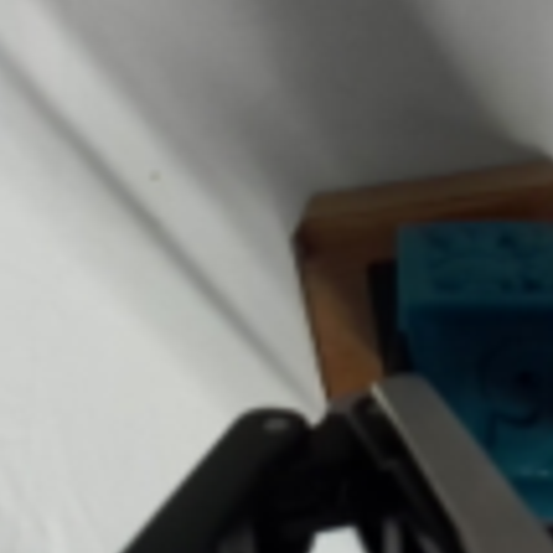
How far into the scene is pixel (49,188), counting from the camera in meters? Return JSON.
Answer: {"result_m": 0.234}
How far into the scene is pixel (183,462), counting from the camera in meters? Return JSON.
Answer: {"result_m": 0.267}
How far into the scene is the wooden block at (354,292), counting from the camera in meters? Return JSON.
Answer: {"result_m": 0.187}
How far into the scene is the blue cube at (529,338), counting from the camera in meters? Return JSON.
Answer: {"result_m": 0.117}
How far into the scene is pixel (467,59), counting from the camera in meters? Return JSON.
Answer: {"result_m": 0.192}
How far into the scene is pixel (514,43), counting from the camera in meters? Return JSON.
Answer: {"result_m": 0.188}
